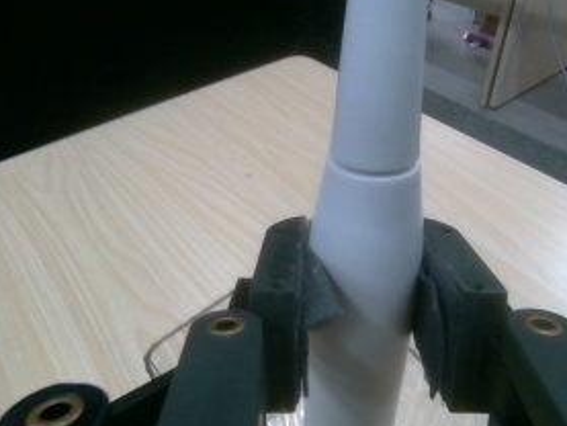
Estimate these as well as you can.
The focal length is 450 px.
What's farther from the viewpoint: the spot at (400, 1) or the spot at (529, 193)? I'd go with the spot at (529, 193).
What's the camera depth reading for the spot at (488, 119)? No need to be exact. Close to 1.72 meters.
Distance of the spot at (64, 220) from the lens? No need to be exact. Roughly 0.39 meters from the viewpoint.
